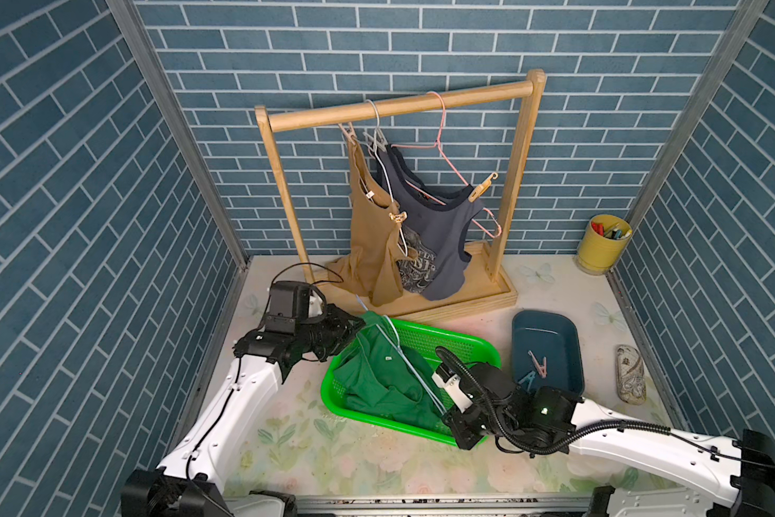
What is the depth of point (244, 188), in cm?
107.3
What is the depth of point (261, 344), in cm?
57.2
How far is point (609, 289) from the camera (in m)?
1.173
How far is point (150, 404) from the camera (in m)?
0.835
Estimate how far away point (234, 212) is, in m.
1.121
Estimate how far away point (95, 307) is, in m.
0.688
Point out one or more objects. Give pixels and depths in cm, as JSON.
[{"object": "wooden clothes rack", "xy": [497, 289], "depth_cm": 115.6}, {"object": "yellow clothespin", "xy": [478, 192], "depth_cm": 77.1}, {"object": "dark grey tank top", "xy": [433, 255], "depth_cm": 100.1}, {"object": "tan tank top", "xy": [377, 267], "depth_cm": 94.4}, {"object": "yellow pen cup", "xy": [605, 236], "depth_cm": 115.6}]
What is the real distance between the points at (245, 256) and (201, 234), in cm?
20.4
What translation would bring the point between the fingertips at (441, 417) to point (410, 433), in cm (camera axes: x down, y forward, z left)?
3.8, 1.8, 6.0
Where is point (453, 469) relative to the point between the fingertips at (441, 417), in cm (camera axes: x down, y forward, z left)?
13.2, 6.9, -3.2
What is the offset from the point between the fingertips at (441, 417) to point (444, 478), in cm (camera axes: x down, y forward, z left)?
14.6, 5.6, -1.1
